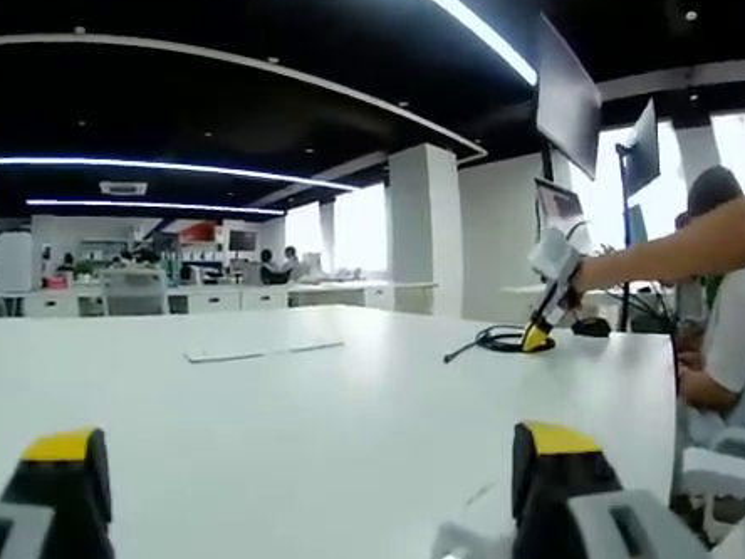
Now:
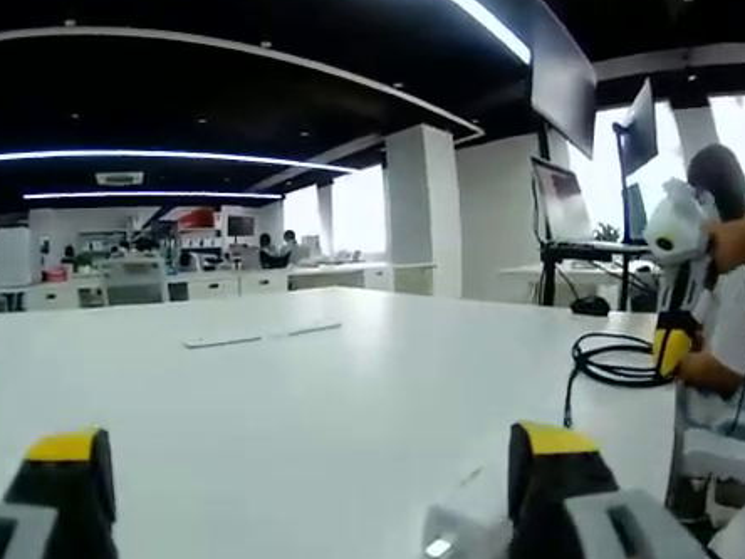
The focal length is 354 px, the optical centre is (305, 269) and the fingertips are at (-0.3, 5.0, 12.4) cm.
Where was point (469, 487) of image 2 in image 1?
[477, 504]
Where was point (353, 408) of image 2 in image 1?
[358, 427]
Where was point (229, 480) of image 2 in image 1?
[233, 496]
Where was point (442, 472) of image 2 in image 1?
[447, 491]
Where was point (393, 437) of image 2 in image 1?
[398, 456]
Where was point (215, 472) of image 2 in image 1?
[219, 487]
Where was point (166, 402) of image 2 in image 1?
[168, 415]
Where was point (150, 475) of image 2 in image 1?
[151, 487]
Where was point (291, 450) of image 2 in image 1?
[296, 467]
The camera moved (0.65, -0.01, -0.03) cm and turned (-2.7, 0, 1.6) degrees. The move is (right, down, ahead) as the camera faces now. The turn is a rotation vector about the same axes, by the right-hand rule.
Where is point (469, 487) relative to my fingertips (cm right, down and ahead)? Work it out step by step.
In image 1: (477, 504)
Lens distortion: too large to triangulate
Depth ≈ 12.3 cm
Right of the camera ≈ 7.3 cm
Down from the camera ≈ 9.7 cm
Offset = (right, down, depth) − fingertips = (7.3, 9.7, 12.3) − (-0.3, 5.0, 12.4) = (7.6, 4.7, -0.1) cm
Between the fingers? no
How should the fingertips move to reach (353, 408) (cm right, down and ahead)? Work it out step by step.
In image 1: (358, 427)
Lens distortion: small
Without the rotation = (358, 427) rotated by (2.7, 0, -1.6) degrees = (361, 406)
Disparity in x = 361 − 353 = 8 px, too small to triangulate
Depth ≈ 30.1 cm
Right of the camera ≈ 4.3 cm
Down from the camera ≈ 12.6 cm
Offset = (right, down, depth) − fingertips = (4.3, 12.6, 30.1) − (-0.3, 5.0, 12.4) = (4.6, 7.6, 17.7) cm
Between the fingers? no
